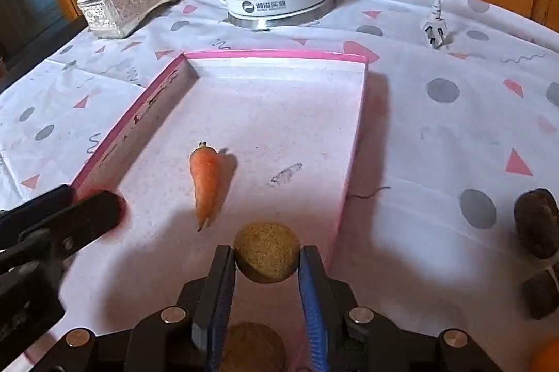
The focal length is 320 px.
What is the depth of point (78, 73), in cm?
42.2
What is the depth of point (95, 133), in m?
0.301
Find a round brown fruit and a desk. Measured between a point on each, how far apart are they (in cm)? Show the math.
Round brown fruit: pixel (268, 252), depth ≈ 11.4 cm
Desk: pixel (453, 130), depth ≈ 21.5 cm
Gap across the image ≈ 15.8 cm
Depth gap = 21.5 − 11.4 = 10.1 cm
Straight-line distance = √(gap across the image² + depth gap²) = √(15.8² + 10.1²) = 18.8 cm
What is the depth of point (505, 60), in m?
0.264
